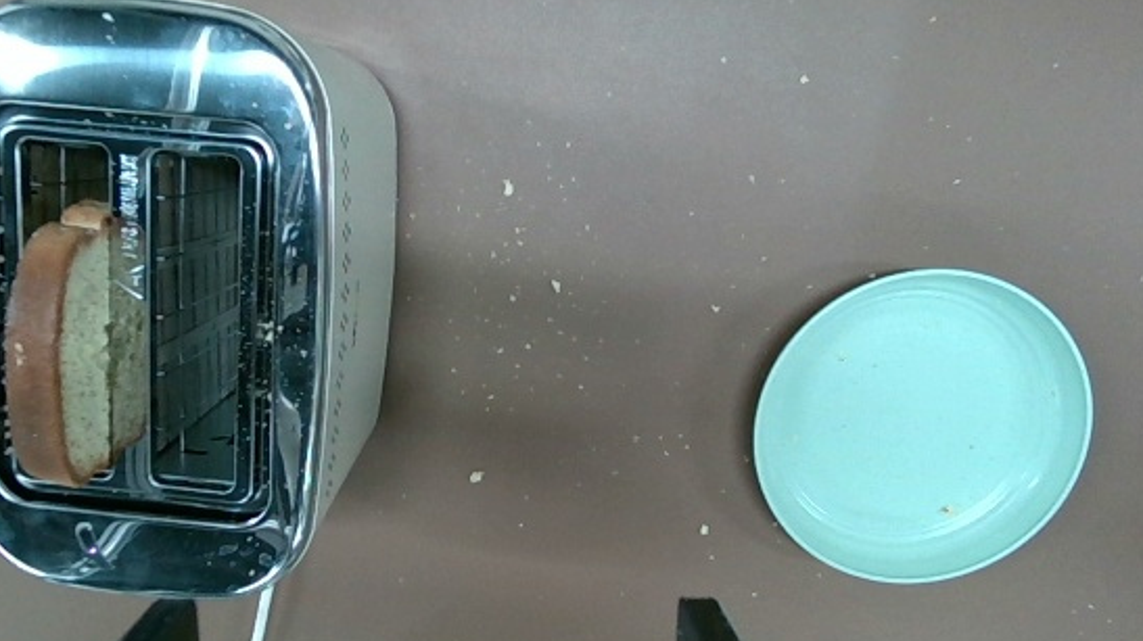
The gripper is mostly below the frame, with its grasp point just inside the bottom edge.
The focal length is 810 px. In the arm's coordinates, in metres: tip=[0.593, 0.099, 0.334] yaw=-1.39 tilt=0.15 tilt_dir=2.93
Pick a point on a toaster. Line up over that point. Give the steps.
Toaster: pixel (161, 291)
Where the gripper would land: (507, 283)
Offset right in the picture ~ -0.134 m
Offset up in the picture ~ 0.033 m
Picture right, in the arm's axes = (cos(yaw), sin(yaw)) = (cos(-1.39), sin(-1.39)) = (0.180, -0.984)
Picture up, in the arm's axes = (-sin(yaw), cos(yaw)) = (0.984, 0.180)
Move = offset right * picture right + offset up * picture up = -0.134 * (0.180, -0.984) + 0.033 * (0.984, 0.180) = (0.008, 0.138) m
Target = tip + move = (0.593, 0.099) + (0.008, 0.138) = (0.601, 0.237) m
Length of the move = sqrt(0.008**2 + 0.138**2) = 0.138 m
Already lined up (within 0.02 m)? 0.138 >= 0.02, so no
